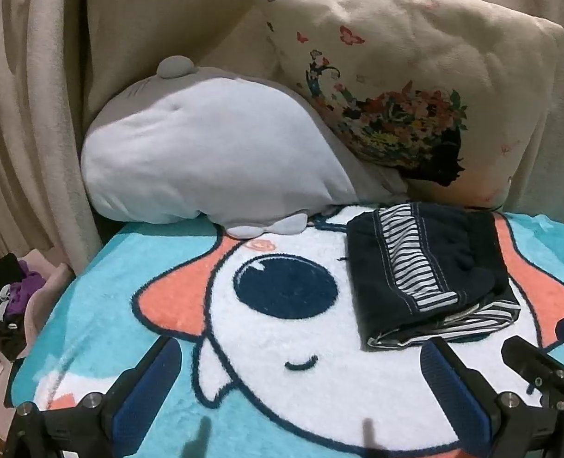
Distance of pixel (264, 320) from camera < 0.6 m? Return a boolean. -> True
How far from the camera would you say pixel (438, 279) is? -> 21.0 cm.
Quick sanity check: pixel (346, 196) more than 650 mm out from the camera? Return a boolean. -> False
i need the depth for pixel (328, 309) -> 24.8 cm.
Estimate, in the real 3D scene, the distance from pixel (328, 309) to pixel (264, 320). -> 5.9 cm.
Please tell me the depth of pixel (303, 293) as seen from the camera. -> 26.8 cm.
